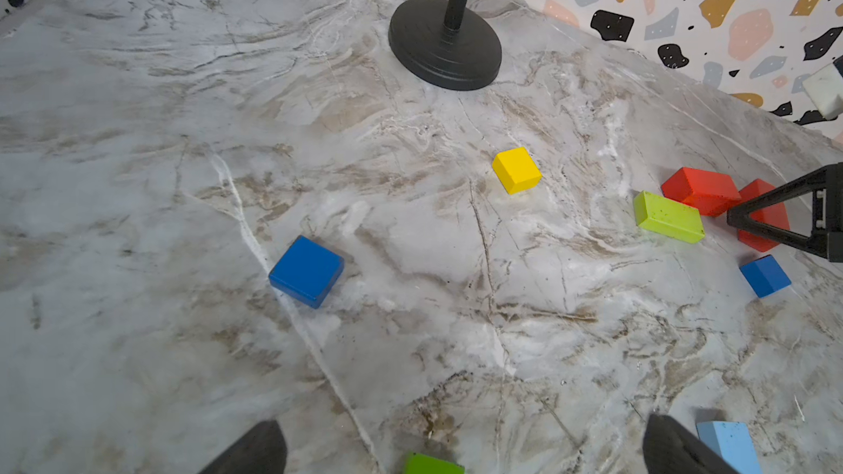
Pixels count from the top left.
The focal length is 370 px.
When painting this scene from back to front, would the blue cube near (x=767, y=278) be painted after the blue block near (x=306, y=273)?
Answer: no
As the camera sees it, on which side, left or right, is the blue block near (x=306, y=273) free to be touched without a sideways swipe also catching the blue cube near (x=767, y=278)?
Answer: left
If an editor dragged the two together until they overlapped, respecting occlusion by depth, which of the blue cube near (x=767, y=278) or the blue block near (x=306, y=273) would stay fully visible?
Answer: the blue block
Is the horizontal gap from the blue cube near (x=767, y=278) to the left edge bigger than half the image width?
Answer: yes
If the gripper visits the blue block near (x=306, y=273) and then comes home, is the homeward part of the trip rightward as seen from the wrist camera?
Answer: yes
